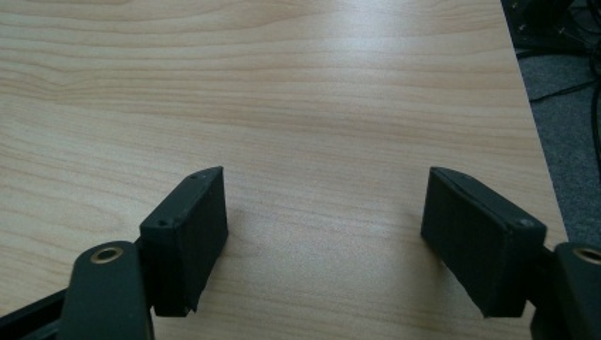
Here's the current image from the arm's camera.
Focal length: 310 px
The nearer to the camera, of the spot at pixel (x=236, y=146) and the spot at pixel (x=518, y=299), is the spot at pixel (x=518, y=299).
Between the spot at pixel (x=57, y=207) and the spot at pixel (x=204, y=75), the one lying at greater depth is the spot at pixel (x=204, y=75).
As the crow flies, the spot at pixel (x=216, y=119) to the spot at pixel (x=57, y=207) is 7 centimeters.
The spot at pixel (x=498, y=68) appears at a camera distance of 14 centimeters.
The z-distance from the camera to the spot at pixel (x=274, y=114) is 13 centimeters.
A straight line from the spot at pixel (x=518, y=299) to the spot at pixel (x=236, y=146) would be 10 centimeters long.
